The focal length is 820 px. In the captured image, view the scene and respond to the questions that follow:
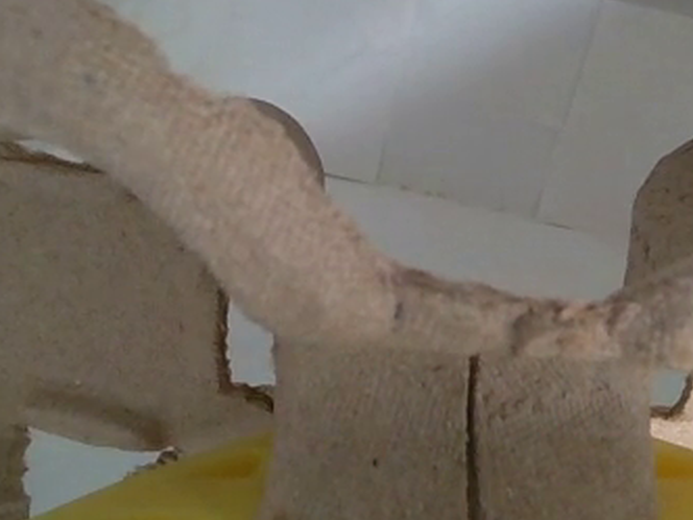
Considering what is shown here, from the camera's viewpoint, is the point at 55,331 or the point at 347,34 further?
the point at 347,34

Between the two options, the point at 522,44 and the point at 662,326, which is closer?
the point at 662,326

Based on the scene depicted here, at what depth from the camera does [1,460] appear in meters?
0.116

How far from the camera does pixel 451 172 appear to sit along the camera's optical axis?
35.5 cm

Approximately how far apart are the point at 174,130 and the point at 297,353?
0.021m

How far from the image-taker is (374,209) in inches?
13.88

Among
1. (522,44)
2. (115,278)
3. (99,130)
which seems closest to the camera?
(99,130)

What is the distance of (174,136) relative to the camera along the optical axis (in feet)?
0.202

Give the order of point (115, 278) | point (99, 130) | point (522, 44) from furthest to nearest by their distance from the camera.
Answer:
1. point (522, 44)
2. point (115, 278)
3. point (99, 130)

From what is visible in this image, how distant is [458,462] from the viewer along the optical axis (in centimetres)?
6.6

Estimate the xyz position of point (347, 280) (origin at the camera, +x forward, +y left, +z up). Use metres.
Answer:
(0.065, 0.000, -0.002)

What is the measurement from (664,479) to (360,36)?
1.001 ft

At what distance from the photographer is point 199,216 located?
0.063 meters

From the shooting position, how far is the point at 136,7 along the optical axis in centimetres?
36.2

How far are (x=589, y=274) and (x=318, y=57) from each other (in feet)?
0.499

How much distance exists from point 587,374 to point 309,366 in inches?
0.89

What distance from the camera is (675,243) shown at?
0.088 meters

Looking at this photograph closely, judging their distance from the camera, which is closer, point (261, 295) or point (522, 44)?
point (261, 295)

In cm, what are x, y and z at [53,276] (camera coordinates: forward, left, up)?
(9.8, 3.3, -0.2)

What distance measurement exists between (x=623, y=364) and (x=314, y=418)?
26 mm

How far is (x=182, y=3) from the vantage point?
0.359 m

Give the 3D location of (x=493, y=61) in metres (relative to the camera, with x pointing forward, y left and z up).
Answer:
(0.351, -0.065, 0.087)

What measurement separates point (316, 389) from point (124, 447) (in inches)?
1.85
